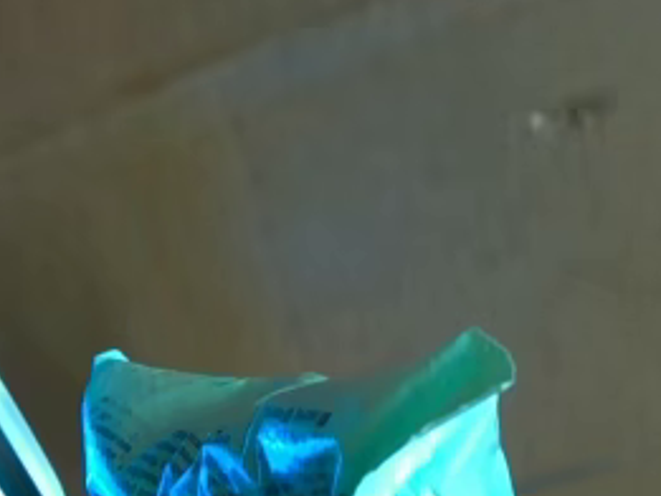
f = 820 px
range to pixel column 165, row 208 = 248 mm
estimated depth of pixel column 419, row 256 = 228 mm
farther of pixel column 452, row 236 and pixel column 94, row 254 = Pixel column 94, row 254
sensor-to-pixel column 403, row 54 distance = 218 mm
